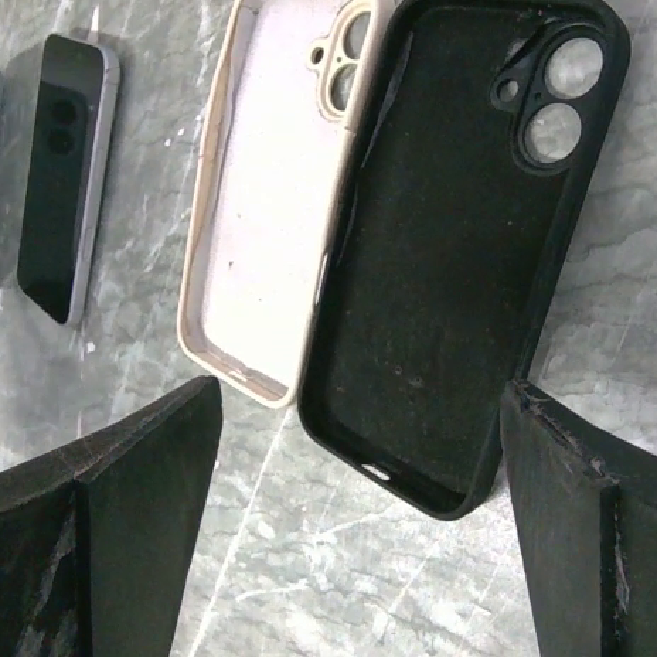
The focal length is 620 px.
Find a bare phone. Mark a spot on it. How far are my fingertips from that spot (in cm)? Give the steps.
Where the fingertips would meet: pixel (361, 391), depth ≈ 14.9 cm
Bare phone: pixel (80, 68), depth ≈ 30.2 cm
Forward = object depth - fingertip depth = 30.2 - 14.9 = 15.3 cm
Right of the fingertips ≈ -14.5 cm
Down from the fingertips ≈ -14.0 cm
Straight-line distance = sqrt(forward^2 + right^2 + down^2) = sqrt(15.3^2 + (-14.5)^2 + (-14.0)^2) = 25.3 cm
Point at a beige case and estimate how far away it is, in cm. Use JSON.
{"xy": [279, 125], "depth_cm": 22.9}
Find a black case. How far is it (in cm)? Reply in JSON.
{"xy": [459, 214], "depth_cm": 18.5}
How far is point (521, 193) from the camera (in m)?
0.173
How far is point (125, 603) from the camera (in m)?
0.094
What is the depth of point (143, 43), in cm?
28.9
